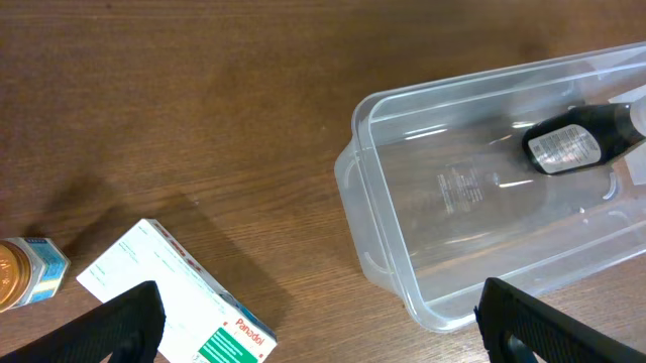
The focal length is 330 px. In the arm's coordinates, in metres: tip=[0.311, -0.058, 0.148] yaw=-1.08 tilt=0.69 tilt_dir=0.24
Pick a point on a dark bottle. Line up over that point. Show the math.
Dark bottle: pixel (583, 137)
Spot straight below the gripper: (281, 269)
Gap right in the image: about 0.224 m
Gap up in the image: about 0.100 m
Image right, in the arm's axes = (cos(yaw), sin(yaw)) = (cos(-1.08), sin(-1.08)) = (0.471, -0.882)
Image up, in the arm's axes = (-sin(yaw), cos(yaw)) = (0.882, 0.471)
Move = gap right * image right + gap up * image up = 0.224 * (0.471, -0.882) + 0.100 * (0.882, 0.471) = (0.194, -0.150) m
Target = tip + move = (0.311, -0.058) + (0.194, -0.150) = (0.505, -0.208) m
Distance to move = sqrt(0.194^2 + (-0.150)^2) = 0.245 m
Lined up before the move (within 0.02 m)? 0.245 >= 0.02, so no
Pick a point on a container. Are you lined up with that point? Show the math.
Container: pixel (34, 265)
Spot straight below the gripper: (281, 269)
Gap right in the image: about -0.142 m
Gap up in the image: about 0.004 m
Image right, in the arm's axes = (cos(yaw), sin(yaw)) = (cos(-1.08), sin(-1.08)) = (0.471, -0.882)
Image up, in the arm's axes = (-sin(yaw), cos(yaw)) = (0.882, 0.471)
Move = gap right * image right + gap up * image up = -0.142 * (0.471, -0.882) + 0.004 * (0.882, 0.471) = (-0.063, 0.127) m
Target = tip + move = (0.311, -0.058) + (-0.063, 0.127) = (0.248, 0.069) m
Distance to move = sqrt((-0.063)^2 + 0.127^2) = 0.142 m
Lined up (within 0.02 m)? 0.142 >= 0.02, so no
